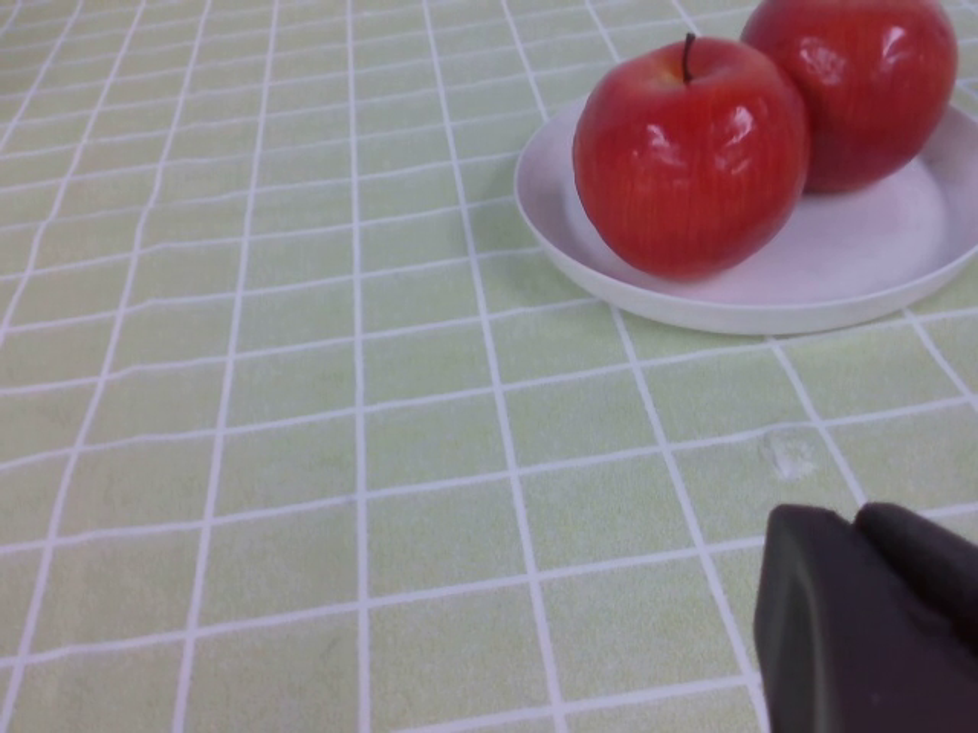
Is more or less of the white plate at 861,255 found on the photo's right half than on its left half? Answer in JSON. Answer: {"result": "more"}
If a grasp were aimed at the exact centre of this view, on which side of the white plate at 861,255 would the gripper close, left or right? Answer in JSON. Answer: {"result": "left"}
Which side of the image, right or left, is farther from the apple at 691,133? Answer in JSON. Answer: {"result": "left"}
